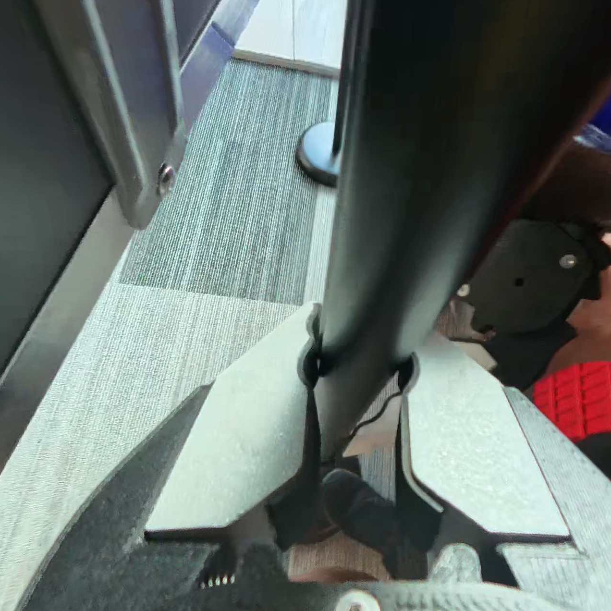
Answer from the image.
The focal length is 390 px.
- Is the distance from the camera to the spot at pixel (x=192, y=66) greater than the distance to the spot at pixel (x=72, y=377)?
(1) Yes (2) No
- 2
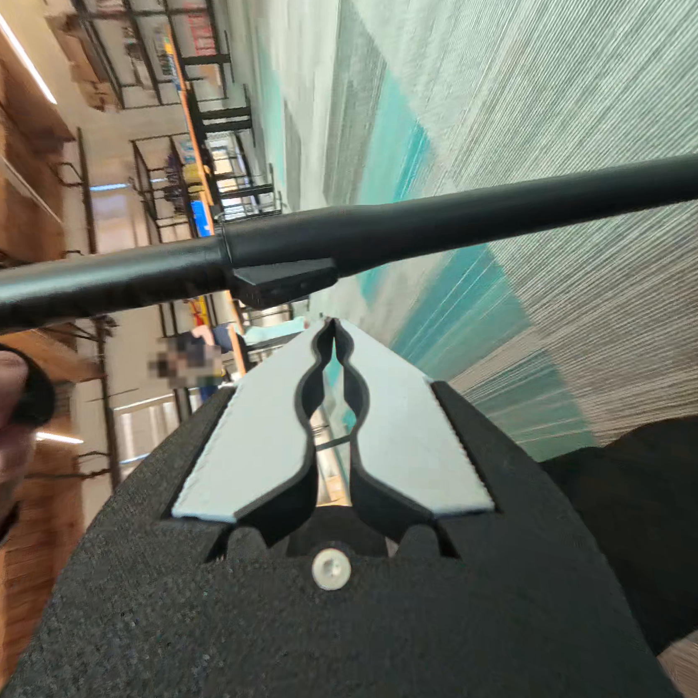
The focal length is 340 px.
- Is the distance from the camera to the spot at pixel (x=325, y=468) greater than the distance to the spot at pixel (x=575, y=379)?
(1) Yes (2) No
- 1
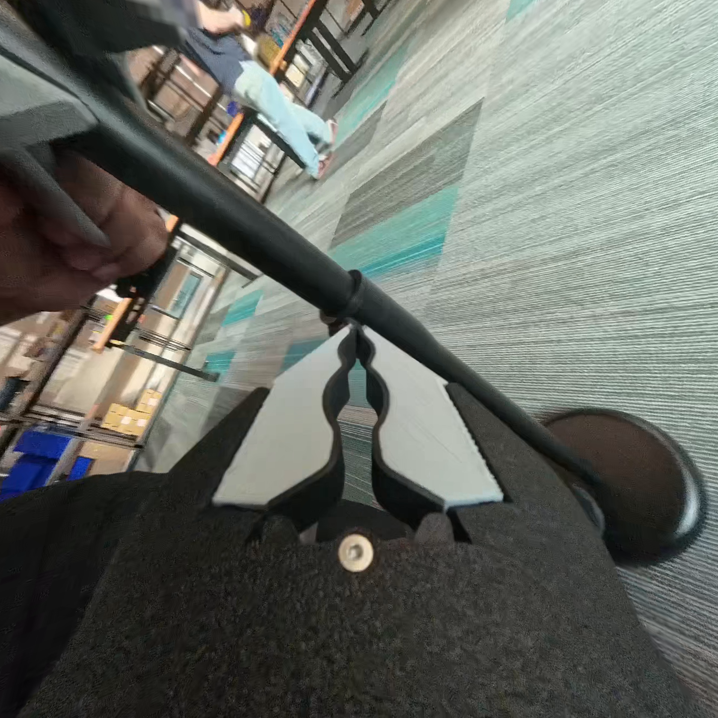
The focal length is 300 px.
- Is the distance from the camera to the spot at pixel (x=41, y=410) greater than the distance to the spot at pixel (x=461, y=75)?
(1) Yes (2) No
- 1
